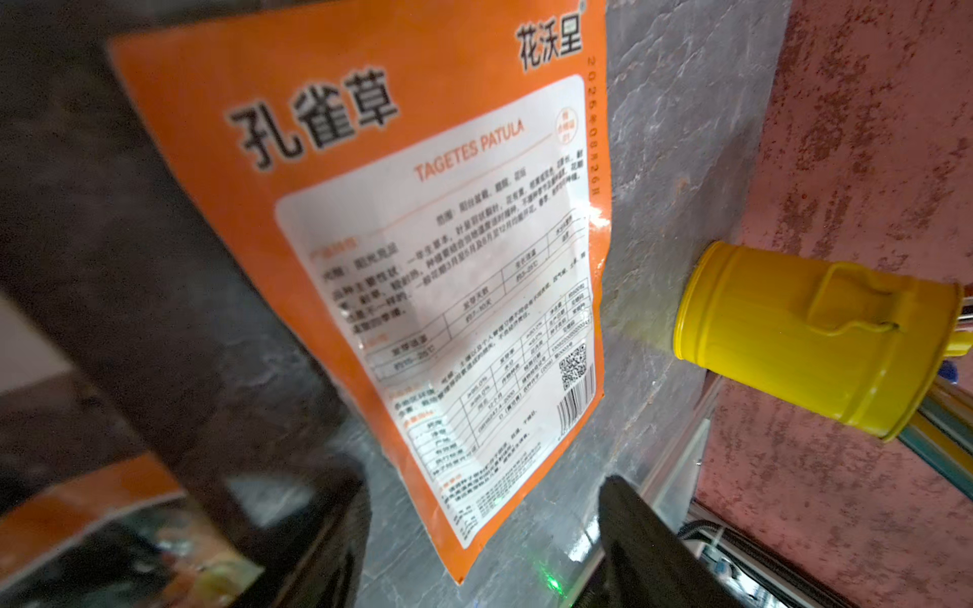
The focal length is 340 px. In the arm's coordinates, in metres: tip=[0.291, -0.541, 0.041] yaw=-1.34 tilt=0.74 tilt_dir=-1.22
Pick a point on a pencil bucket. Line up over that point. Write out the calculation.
Pencil bucket: at (832, 334)
Going straight down, the gripper lands at: (439, 451)
Offset right in the picture ≈ 0.205 m
Offset up in the picture ≈ -0.004 m
Picture right, in the arm's axes = (cos(yaw), sin(yaw)) = (cos(-1.34), sin(-1.34)) = (0.229, -0.973)
Picture up, in the arm's axes = (-sin(yaw), cos(yaw)) = (0.973, 0.229)
Move = offset right × picture right + offset up × picture up = 0.205 × (0.229, -0.973) + (-0.004) × (0.973, 0.229) = (0.043, -0.200) m
Goal = tip + move = (0.291, -0.541) + (0.043, -0.200) = (0.334, -0.741) m
Distance to move = √(0.043² + (-0.200)²) = 0.205 m
Lined up already (within 0.02 m)? 0.205 ≥ 0.02, so no
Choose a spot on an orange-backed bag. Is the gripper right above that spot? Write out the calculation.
Orange-backed bag: at (383, 140)
Going straight down, the gripper lands at: (439, 451)
Offset right in the picture ≈ -0.010 m
Offset up in the picture ≈ 0.085 m
Picture right, in the arm's axes = (cos(yaw), sin(yaw)) = (cos(-1.34), sin(-1.34)) = (0.229, -0.973)
Picture up, in the arm's axes = (-sin(yaw), cos(yaw)) = (0.973, 0.229)
Move = offset right × picture right + offset up × picture up = -0.010 × (0.229, -0.973) + 0.085 × (0.973, 0.229) = (0.080, 0.029) m
Goal = tip + move = (0.291, -0.541) + (0.080, 0.029) = (0.371, -0.512) m
Distance to move = √(0.080² + 0.029²) = 0.085 m
Lined up (within 0.02 m)? 0.085 ≥ 0.02, so no
